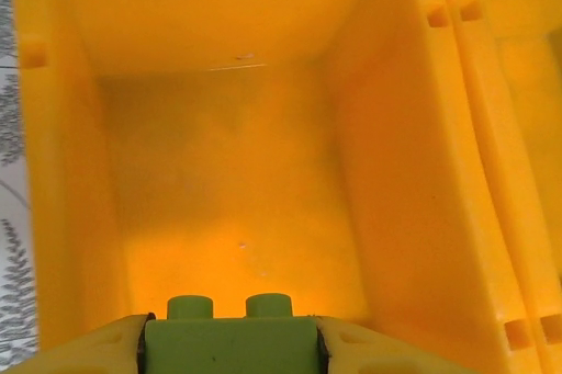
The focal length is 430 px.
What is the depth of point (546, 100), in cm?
20.5
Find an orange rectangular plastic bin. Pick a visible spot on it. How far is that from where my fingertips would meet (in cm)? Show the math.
Where the fingertips would meet: pixel (231, 340), depth: about 9.4 cm
Orange rectangular plastic bin: pixel (245, 98), depth: about 19.1 cm
Ahead = object depth - fingertip depth = 19.1 - 9.4 = 9.7 cm
Right of the fingertips: about 0.8 cm
Down from the fingertips: about -7.2 cm
Straight-line distance = sqrt(ahead^2 + right^2 + down^2) = sqrt(9.7^2 + 0.8^2 + (-7.2)^2) = 12.1 cm
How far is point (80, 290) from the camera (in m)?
0.107
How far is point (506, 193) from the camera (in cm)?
11.4
